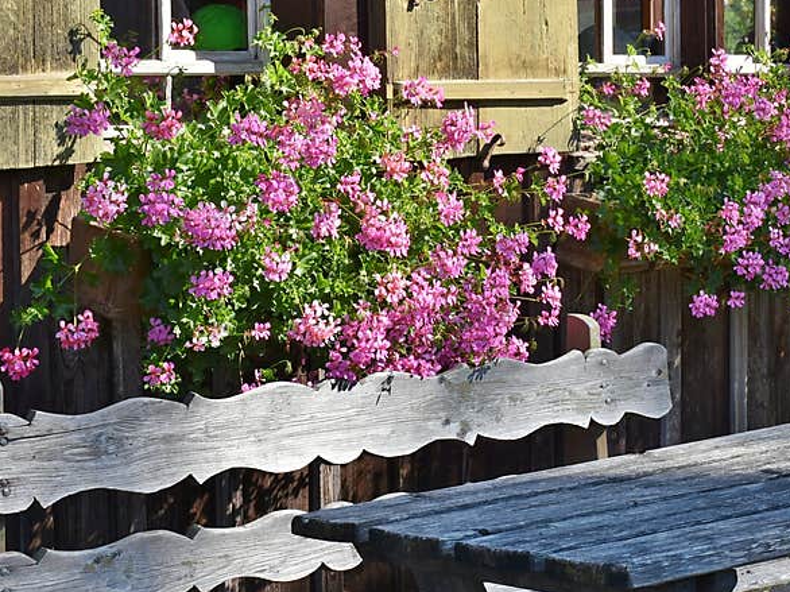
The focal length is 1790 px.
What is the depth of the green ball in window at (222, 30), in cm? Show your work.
Edge pixels: (192, 21), (246, 21)
Actual size: about 14.9 cm
Apparent size = 246 - 192 = 54 px
Distance from the camera = focal length * actual size / apparent size = 1790 * 14.9 / 54 = 493.9 cm
